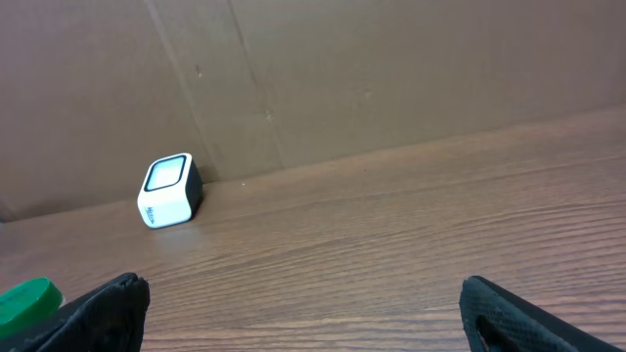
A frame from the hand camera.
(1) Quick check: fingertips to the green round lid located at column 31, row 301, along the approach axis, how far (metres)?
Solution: 0.157
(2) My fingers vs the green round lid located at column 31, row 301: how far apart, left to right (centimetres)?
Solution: left 27.6
